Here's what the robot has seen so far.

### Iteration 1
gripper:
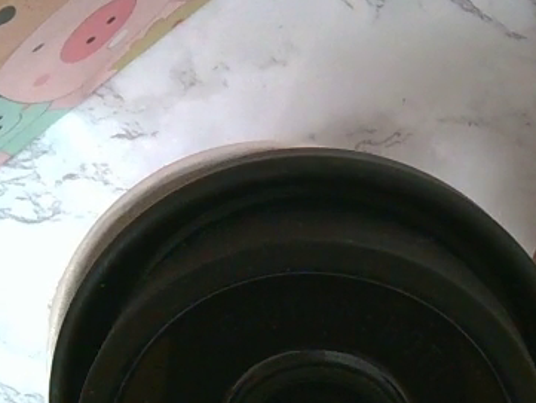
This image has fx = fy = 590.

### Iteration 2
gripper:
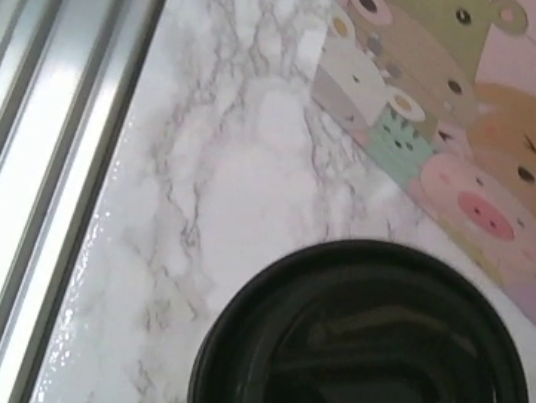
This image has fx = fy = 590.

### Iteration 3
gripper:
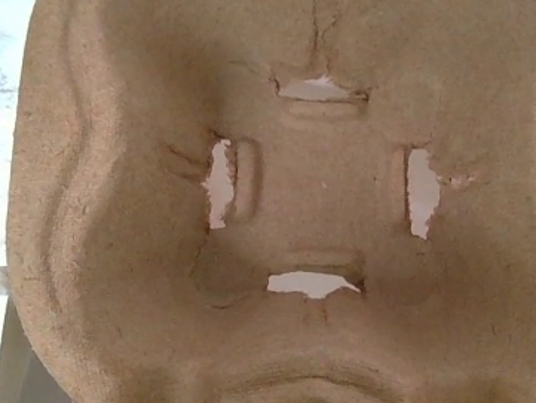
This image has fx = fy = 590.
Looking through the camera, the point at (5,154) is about 16.3 inches away.
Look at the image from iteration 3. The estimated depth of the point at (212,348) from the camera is 3.9 inches.
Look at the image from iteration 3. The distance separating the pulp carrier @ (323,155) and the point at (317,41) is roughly 0.9 inches.
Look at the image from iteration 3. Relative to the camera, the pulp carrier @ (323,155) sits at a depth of 4.8 inches.
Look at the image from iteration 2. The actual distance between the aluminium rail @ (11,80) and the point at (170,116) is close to 3.0 inches.
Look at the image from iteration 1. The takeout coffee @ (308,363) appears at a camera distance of 3.0 inches.
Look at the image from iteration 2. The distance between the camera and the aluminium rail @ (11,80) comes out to 11.4 inches.
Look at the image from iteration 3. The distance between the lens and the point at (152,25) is 4.1 inches.
